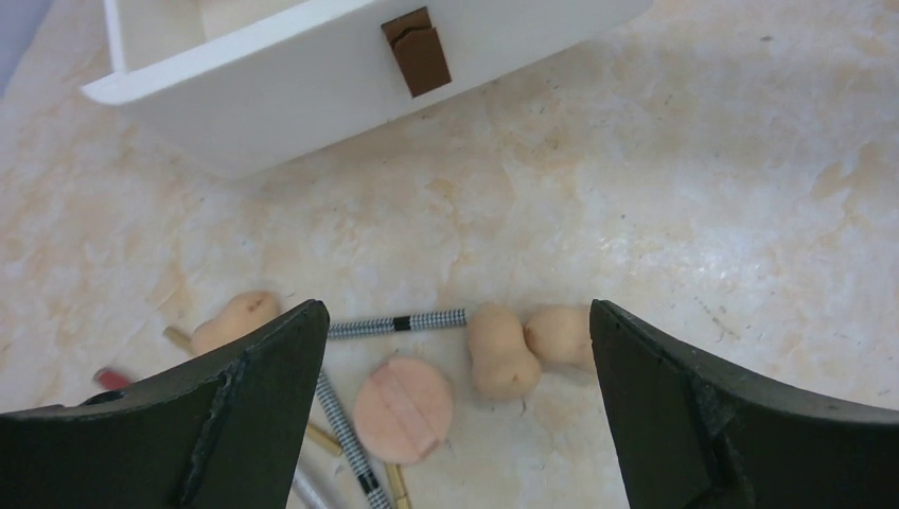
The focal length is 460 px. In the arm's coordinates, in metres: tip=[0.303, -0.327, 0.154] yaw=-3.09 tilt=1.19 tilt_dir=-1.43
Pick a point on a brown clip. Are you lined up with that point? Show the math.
Brown clip: pixel (413, 39)
Spot straight below the gripper: (499, 349)
Offset right in the image ≈ -0.019 m
Offset up in the image ≈ 0.116 m
Image right, in the arm's axes = (cos(yaw), sin(yaw)) = (cos(-3.09), sin(-3.09)) = (-0.999, -0.052)
Image up, in the arm's axes = (-sin(yaw), cos(yaw)) = (0.052, -0.999)
Move = offset right * image right + offset up * image up = -0.019 * (-0.999, -0.052) + 0.116 * (0.052, -0.999) = (0.025, -0.115) m
Goal = tip + move = (0.303, -0.327) + (0.025, -0.115) = (0.328, -0.442) m
Distance to move = sqrt(0.025^2 + (-0.115)^2) = 0.118 m
Lined up (within 0.02 m)? 0.118 >= 0.02, so no
